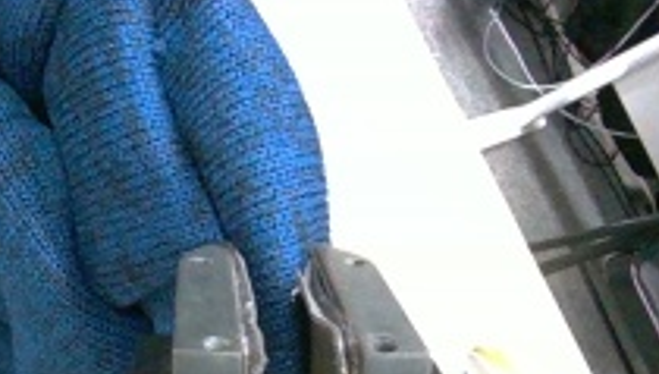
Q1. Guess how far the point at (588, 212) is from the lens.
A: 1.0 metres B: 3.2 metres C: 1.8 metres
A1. C

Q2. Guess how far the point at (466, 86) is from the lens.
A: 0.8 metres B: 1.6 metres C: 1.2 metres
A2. B

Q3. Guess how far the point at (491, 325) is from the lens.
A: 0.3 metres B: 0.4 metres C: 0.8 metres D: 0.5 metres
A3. B

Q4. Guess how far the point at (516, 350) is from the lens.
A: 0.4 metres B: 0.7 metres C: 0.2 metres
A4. A

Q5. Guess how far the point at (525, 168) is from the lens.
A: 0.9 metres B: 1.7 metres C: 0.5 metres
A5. B

